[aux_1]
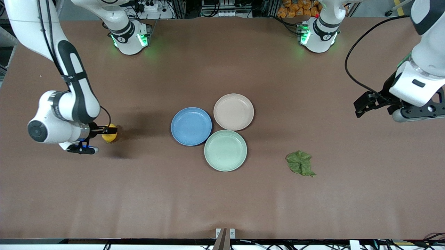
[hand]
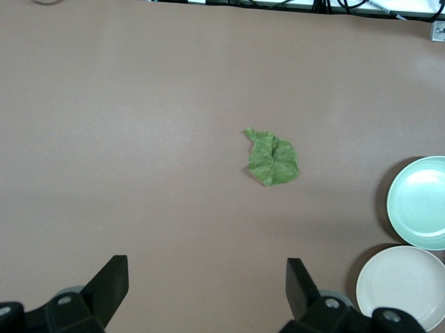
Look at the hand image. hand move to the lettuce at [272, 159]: Right: 11 centimetres, then up: 5 centimetres, then forward: 42 centimetres
